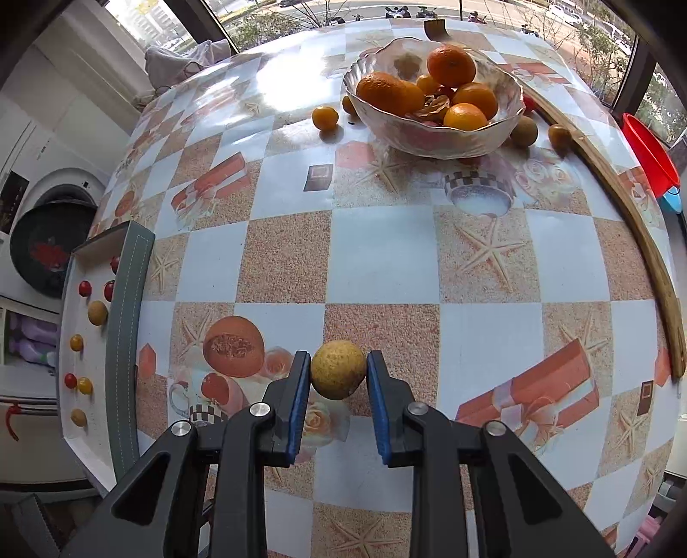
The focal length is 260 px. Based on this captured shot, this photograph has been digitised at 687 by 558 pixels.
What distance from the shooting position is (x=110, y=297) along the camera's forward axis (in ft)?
0.657

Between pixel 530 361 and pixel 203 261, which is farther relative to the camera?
pixel 203 261

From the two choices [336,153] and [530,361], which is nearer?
[530,361]

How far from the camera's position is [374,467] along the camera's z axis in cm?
12.6

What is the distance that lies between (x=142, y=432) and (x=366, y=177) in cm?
29.5

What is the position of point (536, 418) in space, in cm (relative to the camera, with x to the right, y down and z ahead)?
(11.5, 7.2, 10.7)

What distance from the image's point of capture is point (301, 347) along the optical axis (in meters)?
0.155

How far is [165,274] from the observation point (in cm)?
20.4

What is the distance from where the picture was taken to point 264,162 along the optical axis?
0.202 metres

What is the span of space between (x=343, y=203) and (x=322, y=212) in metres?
0.015

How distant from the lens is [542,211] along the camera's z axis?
0.133 m

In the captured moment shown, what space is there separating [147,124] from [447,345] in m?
0.600

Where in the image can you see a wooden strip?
(644, 241)

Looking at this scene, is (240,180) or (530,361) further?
(240,180)

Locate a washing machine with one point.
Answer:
(56, 223)

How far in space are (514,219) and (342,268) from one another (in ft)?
0.386

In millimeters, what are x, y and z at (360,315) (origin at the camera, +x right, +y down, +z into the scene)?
(14, 13, 150)

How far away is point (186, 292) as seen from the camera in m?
0.190

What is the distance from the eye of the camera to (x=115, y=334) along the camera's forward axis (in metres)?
0.171

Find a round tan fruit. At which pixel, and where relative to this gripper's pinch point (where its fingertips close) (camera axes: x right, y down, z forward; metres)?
[338, 376], offset (0.000, -0.002, -0.022)
